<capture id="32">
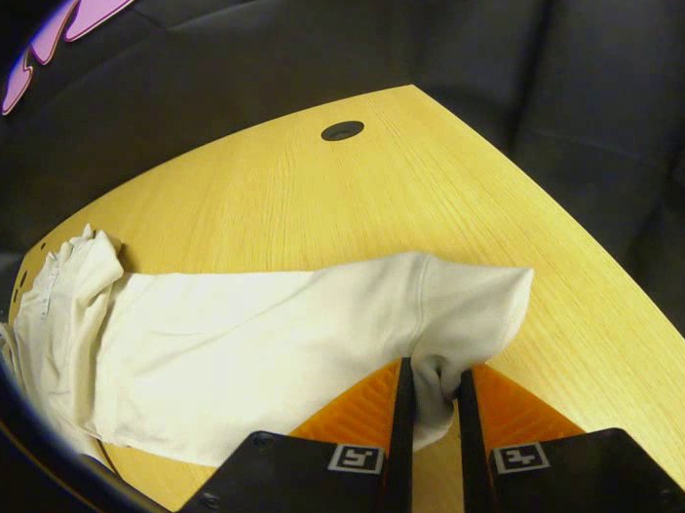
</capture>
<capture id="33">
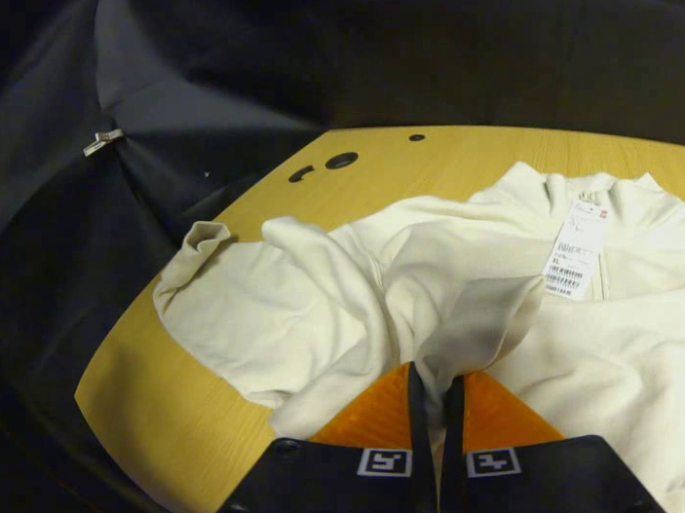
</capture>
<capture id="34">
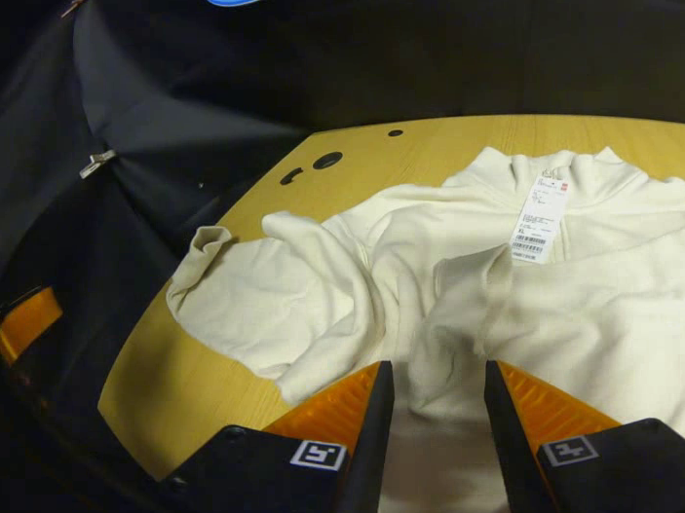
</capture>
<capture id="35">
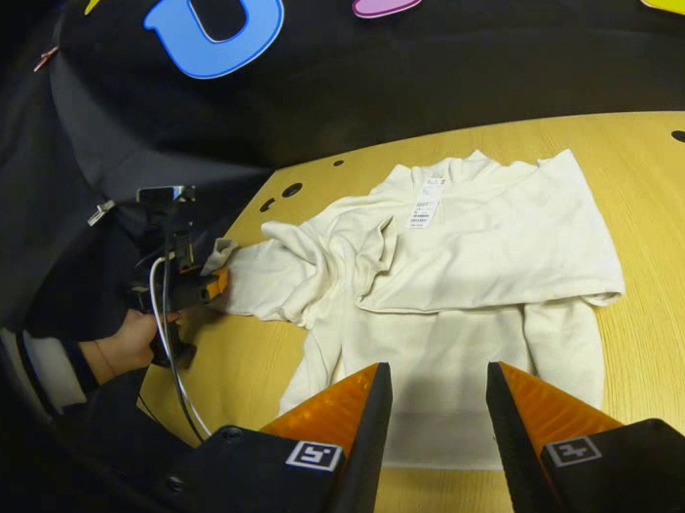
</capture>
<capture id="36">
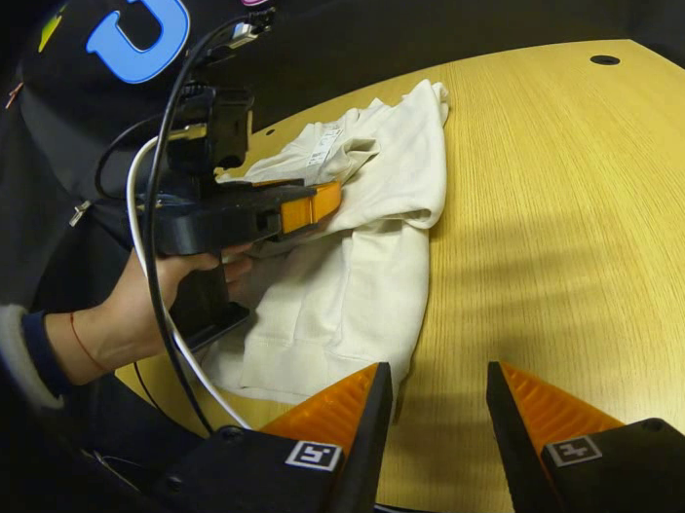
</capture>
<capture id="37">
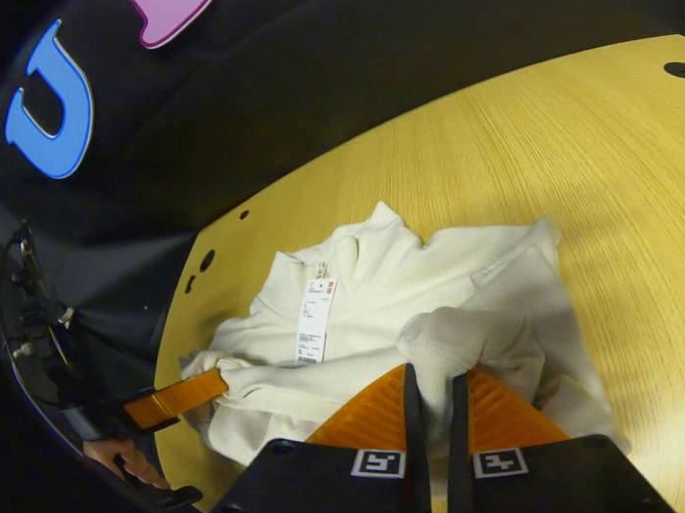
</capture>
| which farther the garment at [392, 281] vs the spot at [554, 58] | The spot at [554, 58]. |
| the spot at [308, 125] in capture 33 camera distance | 53.8 cm. |
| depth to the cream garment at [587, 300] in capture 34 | 15.4 cm. |
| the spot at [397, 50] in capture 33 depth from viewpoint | 32.8 cm. |
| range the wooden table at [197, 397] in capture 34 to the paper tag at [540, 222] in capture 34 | 39.5 cm. |
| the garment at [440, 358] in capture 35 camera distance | 27.8 cm. |
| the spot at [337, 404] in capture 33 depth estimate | 14.8 cm. |
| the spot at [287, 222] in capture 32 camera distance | 25.2 cm. |
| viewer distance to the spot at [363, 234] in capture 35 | 45.4 cm. |
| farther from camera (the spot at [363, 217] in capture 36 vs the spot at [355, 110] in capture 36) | The spot at [355, 110] in capture 36. |
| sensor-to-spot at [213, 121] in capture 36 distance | 19.4 cm. |
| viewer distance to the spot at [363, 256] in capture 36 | 29.4 cm. |
